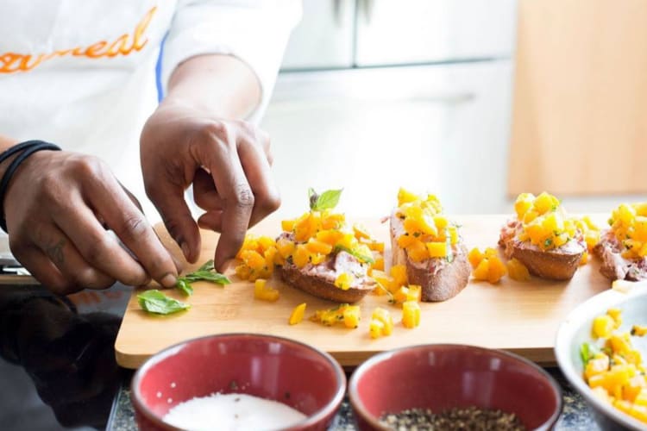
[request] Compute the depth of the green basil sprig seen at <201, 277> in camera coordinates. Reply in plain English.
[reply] 39.8 inches.
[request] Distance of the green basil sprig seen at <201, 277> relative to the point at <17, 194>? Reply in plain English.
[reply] Just about 6.1 inches.
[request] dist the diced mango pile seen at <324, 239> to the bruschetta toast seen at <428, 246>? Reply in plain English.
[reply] Around 3.0 inches, point to point.
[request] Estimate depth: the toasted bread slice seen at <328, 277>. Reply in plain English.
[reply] That's 37.8 inches.
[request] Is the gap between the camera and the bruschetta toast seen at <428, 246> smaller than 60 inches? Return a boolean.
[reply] True
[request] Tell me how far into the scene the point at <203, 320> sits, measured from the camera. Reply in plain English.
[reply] Roughly 37.4 inches.
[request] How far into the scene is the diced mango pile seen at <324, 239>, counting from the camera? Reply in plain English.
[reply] I'd estimate 38.5 inches.
